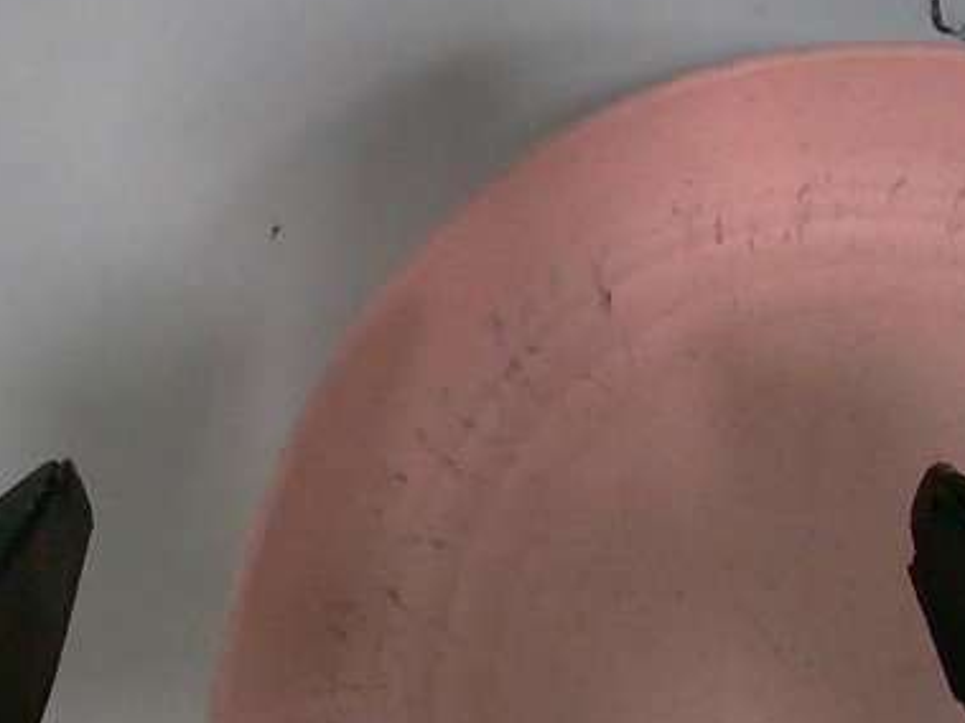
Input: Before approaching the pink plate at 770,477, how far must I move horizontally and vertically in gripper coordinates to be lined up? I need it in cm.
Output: Move 5.5cm right and 4.7cm down.
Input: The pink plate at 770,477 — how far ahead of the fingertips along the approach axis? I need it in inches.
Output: The pink plate at 770,477 is 2.0in ahead.
